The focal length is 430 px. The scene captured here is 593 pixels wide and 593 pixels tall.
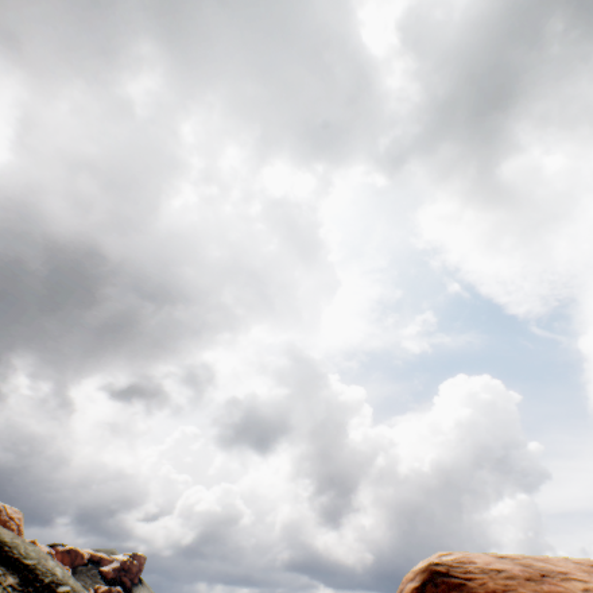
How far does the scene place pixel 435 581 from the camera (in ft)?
35.8

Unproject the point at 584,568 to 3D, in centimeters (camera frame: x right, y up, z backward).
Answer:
(943, -884, -1282)

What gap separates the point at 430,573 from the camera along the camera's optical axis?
36.6ft

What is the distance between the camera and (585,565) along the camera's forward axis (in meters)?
13.1

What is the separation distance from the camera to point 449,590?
10.5 meters

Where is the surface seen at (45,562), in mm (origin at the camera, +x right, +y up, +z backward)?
(-25227, -27808, -47928)

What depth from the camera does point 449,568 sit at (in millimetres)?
11294

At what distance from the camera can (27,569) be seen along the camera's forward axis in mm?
45116

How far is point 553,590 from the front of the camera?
1055cm

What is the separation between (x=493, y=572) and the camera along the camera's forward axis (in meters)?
11.2

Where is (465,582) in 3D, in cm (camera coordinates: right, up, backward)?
(452, -749, -1067)

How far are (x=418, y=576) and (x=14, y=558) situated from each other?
4930cm

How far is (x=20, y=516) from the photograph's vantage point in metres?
84.7
